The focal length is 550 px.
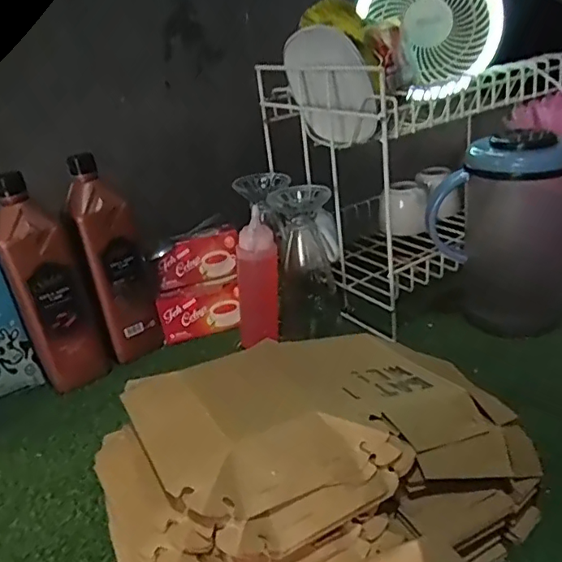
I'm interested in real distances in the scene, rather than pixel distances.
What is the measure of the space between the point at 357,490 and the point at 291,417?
0.07 metres

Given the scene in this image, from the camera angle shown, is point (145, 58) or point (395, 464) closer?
point (395, 464)

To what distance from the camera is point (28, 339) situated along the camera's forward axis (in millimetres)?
678

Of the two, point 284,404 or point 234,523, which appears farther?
point 284,404

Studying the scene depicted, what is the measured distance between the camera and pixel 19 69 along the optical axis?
170.9 cm

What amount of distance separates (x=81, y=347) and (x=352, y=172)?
564 millimetres

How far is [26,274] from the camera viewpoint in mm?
617

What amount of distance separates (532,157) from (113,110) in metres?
1.43

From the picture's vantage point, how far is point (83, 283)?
664 millimetres

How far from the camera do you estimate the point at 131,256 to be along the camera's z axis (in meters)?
0.69

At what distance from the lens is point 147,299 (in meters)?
0.72

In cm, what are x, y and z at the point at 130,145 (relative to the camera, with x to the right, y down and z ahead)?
(-47.9, -43.0, 175.0)

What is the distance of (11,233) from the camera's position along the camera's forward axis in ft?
1.97

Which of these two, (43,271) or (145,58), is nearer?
(43,271)

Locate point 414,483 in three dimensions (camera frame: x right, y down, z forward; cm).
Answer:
(9.5, 14.4, 39.2)

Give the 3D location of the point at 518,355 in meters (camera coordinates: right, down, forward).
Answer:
(0.286, 0.089, 0.663)

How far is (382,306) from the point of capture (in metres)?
0.68

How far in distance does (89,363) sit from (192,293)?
156 millimetres

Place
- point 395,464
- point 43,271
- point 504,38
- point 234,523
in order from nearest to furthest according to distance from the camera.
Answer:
1. point 234,523
2. point 395,464
3. point 43,271
4. point 504,38

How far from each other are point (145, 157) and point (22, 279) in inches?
46.75

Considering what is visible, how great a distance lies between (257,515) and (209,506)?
31 millimetres

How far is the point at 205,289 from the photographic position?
74.4 centimetres

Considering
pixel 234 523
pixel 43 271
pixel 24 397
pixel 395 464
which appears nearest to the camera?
pixel 234 523
